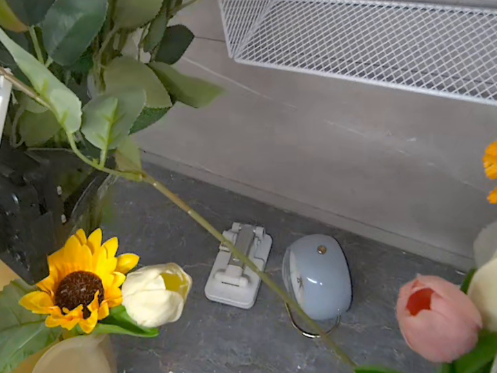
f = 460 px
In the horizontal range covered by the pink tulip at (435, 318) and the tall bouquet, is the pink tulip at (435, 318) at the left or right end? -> Right
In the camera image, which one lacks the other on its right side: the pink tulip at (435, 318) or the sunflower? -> The pink tulip
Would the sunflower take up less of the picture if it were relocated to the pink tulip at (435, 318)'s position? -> No
